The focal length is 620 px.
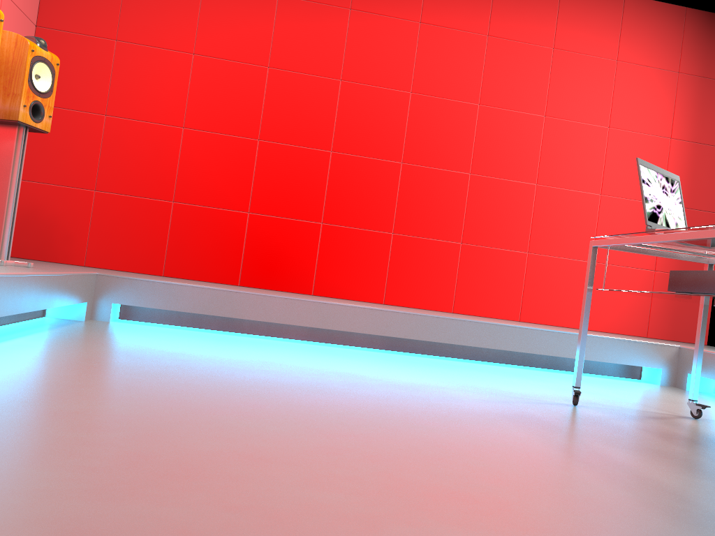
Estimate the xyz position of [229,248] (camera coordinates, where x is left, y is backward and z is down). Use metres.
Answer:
(0.86, -4.16, -0.13)

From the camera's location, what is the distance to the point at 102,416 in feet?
4.67

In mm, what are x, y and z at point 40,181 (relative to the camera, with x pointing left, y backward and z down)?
(2043, -3996, -561)

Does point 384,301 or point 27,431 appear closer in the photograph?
point 27,431

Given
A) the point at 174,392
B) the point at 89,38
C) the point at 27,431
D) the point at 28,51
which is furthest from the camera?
the point at 89,38

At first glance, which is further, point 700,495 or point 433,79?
point 433,79

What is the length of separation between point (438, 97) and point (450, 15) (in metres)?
0.59

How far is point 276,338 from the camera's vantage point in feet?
11.6

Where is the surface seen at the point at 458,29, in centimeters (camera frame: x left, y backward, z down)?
(-72, -440, -169)

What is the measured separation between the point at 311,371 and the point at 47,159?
2.61 meters

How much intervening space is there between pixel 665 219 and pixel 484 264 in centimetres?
209

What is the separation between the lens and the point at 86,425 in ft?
4.37

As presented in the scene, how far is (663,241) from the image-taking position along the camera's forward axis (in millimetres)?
2084

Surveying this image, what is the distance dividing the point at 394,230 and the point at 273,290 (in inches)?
36.7

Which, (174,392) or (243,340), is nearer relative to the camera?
(174,392)

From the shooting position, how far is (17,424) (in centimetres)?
127

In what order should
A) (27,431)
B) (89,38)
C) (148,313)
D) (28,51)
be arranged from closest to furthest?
1. (27,431)
2. (28,51)
3. (148,313)
4. (89,38)

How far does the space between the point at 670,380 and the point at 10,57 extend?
3.93 meters

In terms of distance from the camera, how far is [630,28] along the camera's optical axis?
15.0ft

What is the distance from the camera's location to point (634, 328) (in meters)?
4.57

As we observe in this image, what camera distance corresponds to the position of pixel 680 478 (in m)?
1.55

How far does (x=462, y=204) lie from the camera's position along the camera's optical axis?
439cm

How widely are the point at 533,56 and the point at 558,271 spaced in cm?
156
